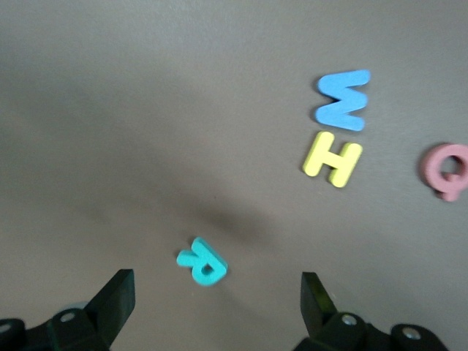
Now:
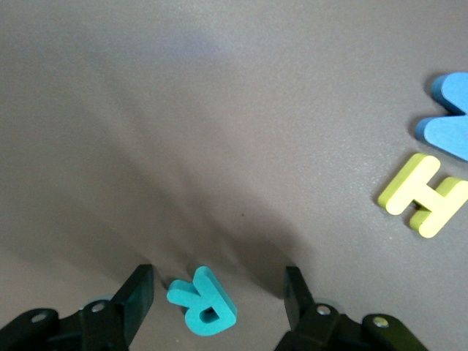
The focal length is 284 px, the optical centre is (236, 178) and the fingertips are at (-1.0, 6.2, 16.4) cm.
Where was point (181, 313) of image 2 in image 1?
[189, 272]
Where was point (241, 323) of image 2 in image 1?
[231, 271]
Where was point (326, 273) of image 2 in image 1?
[284, 227]
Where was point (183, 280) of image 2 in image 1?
[185, 249]
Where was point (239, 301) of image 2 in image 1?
[227, 256]
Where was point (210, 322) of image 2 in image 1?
[209, 275]
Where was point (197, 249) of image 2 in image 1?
[191, 226]
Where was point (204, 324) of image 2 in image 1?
[205, 277]
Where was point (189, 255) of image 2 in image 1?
[186, 231]
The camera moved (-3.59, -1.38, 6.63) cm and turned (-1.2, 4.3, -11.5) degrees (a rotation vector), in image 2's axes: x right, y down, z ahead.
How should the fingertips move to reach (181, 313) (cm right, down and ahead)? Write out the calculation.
Same point in image 1: (189, 272)
Lens distortion: small
With the camera's turn undone = (189, 272) rotated by (1.2, -4.3, 11.5) degrees = (150, 254)
Disparity in y = 254 - 313 = -59 px
Pixels from centre = 254 - 178 = 76 px
Depth = (focal length × move down - pixels from centre × move ahead) / disparity = (284 × (-1.38) - 76 × 6.63) / (-59) = (-391.92 - 503.88) / (-59) = -895.8 / (-59) = 15.2 cm
Right of the camera = (x - centre x) × depth / focal length = (181 - 236) × 15.2 / 284 = -2.9 cm
Down from the camera = (y - centre y) × depth / focal length = (313 - 178) × 15.2 / 284 = 7.2 cm
Offset = (right, down, depth) - fingertips = (-2.9, 7.2, 15.2) - (-1.0, 6.2, 16.4) = (-1.9, 1.0, -1.2) cm
Between the fingers? yes
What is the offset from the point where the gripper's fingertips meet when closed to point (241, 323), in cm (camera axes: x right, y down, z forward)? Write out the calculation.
Same point in image 1: (231, 271)
Lens distortion: small
With the camera's turn undone = (231, 271) rotated by (1.2, -4.3, 11.5) degrees = (192, 260)
Disparity in y = 260 - 323 = -63 px
Pixels from centre = 260 - 178 = 82 px
Depth = (focal length × move down - pixels from centre × move ahead) / disparity = (284 × (-1.38) - 82 × 6.63) / (-63) = (-391.92 - 543.66) / (-63) = -935.58 / (-63) = 14.9 cm
Right of the camera = (x - centre x) × depth / focal length = (241 - 236) × 14.9 / 284 = 0.3 cm
Down from the camera = (y - centre y) × depth / focal length = (323 - 178) × 14.9 / 284 = 7.6 cm
Offset = (right, down, depth) - fingertips = (0.3, 7.6, 14.9) - (-1.0, 6.2, 16.4) = (1.3, 1.4, -1.5) cm
Between the fingers? maybe
